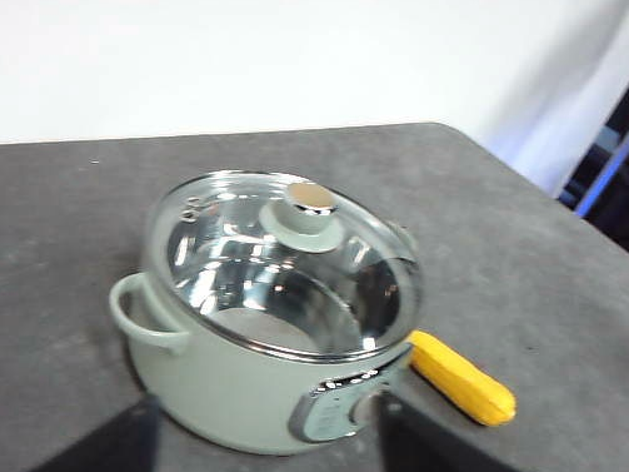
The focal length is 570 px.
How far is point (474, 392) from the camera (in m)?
0.55
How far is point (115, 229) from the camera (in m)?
0.66
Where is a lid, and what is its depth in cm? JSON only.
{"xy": [243, 264], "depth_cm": 57.3}
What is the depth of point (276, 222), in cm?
43.9
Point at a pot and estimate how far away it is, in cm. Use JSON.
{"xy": [268, 321], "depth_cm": 59.9}
